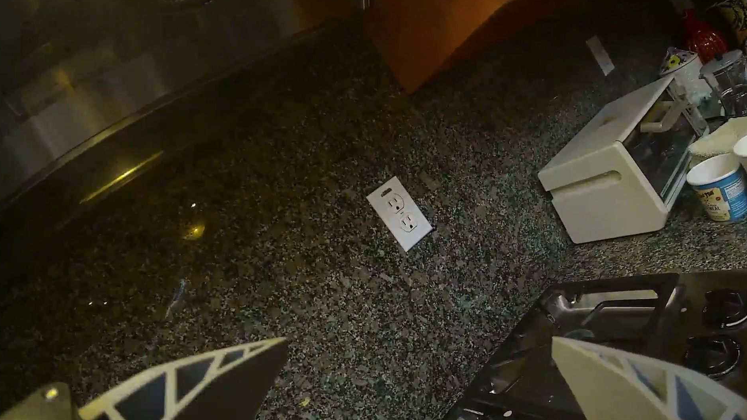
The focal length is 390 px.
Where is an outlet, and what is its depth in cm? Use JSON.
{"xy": [393, 203], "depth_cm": 64.7}
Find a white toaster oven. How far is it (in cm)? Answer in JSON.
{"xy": [615, 182], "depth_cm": 67.7}
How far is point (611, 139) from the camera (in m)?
0.68
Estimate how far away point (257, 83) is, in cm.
55.8
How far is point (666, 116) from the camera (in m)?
0.67
